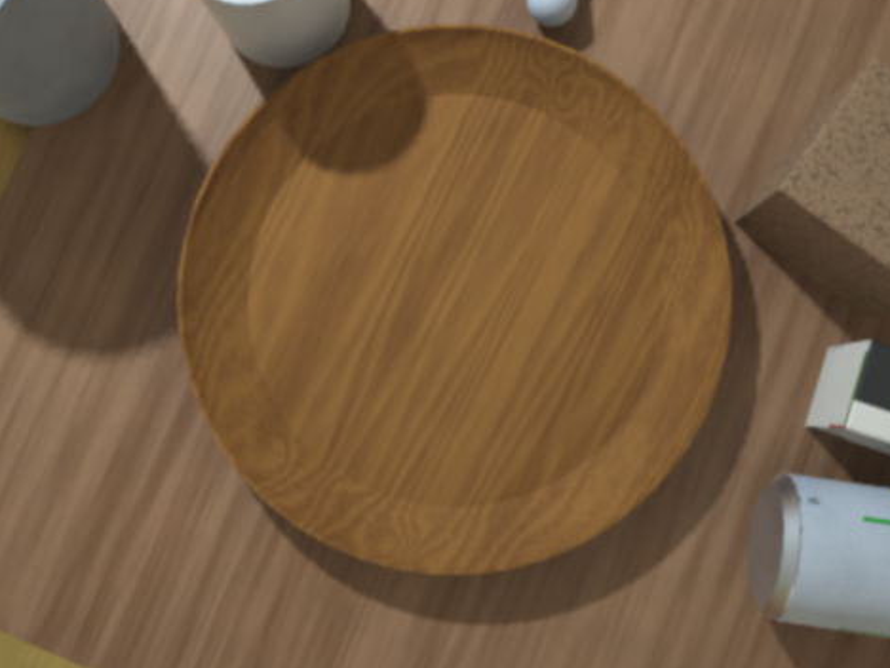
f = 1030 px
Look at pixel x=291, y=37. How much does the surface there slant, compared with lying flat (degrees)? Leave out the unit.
90
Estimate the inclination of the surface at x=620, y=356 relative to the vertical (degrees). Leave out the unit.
90
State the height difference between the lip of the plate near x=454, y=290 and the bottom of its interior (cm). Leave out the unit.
1.9
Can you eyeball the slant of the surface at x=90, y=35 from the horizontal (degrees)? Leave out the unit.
85
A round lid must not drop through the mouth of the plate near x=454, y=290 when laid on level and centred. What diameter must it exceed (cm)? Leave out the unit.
21.0
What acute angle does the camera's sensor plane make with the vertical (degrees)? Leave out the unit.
85
